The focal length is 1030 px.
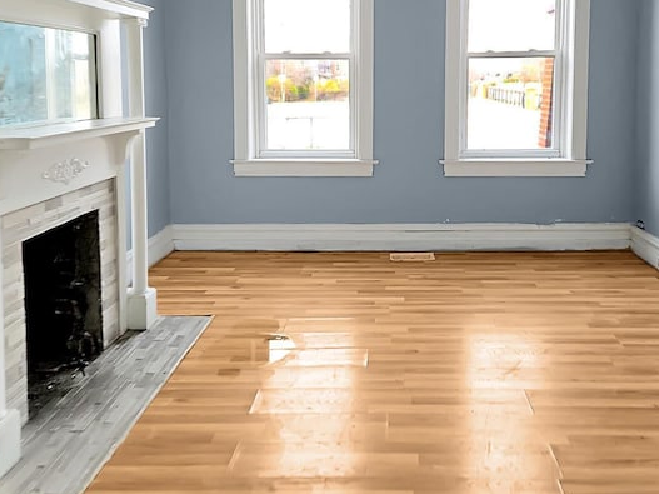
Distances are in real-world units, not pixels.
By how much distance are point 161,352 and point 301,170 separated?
283cm

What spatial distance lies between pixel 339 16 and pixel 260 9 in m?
0.55

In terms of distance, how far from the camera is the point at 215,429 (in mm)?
3638

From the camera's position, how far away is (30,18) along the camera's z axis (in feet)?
12.6

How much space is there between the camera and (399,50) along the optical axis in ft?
23.2

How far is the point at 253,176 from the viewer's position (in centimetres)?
726

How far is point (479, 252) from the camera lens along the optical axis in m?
7.18

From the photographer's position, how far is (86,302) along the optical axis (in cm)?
456

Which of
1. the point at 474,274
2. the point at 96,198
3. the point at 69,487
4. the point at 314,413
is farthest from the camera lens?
the point at 474,274

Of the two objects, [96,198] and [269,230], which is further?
[269,230]

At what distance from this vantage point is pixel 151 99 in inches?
265

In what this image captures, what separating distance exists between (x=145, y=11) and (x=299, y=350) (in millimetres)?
1756

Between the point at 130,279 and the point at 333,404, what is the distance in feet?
6.79

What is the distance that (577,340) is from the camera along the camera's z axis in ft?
15.8

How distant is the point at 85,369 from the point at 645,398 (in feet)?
7.47

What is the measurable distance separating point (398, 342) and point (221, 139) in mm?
2904

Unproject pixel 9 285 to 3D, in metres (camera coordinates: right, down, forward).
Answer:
(-1.09, 0.13, 3.53)

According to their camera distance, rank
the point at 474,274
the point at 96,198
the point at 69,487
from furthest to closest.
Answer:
the point at 474,274 → the point at 96,198 → the point at 69,487

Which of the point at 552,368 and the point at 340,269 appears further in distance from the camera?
the point at 340,269

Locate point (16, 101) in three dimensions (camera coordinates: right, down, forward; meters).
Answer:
(-1.13, -0.52, 3.74)

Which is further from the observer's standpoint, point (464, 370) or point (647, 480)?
point (464, 370)

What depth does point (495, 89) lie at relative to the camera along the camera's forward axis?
7207mm

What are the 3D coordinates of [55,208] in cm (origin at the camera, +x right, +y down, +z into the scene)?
(-106, -15, 399)
